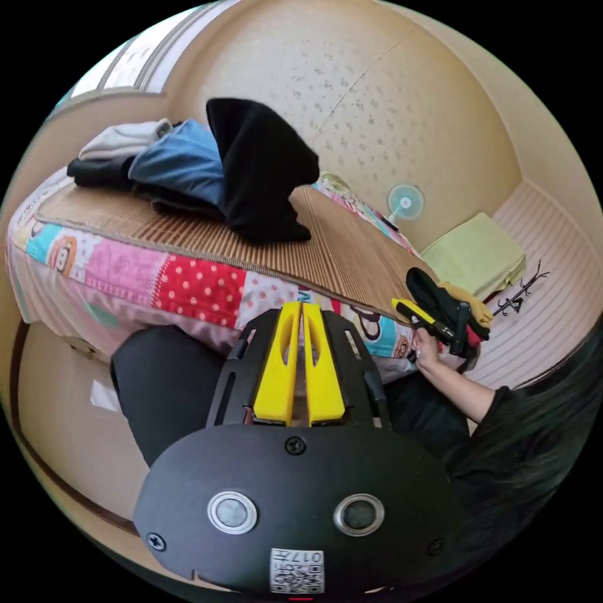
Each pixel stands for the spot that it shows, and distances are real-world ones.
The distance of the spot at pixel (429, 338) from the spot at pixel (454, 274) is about 87.1 in.
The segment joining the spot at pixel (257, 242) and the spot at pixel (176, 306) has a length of 7.0 in.
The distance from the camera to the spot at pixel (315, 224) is 20.3 in.
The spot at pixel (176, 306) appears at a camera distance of 7.7 in.
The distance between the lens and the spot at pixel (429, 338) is 15.9 in.
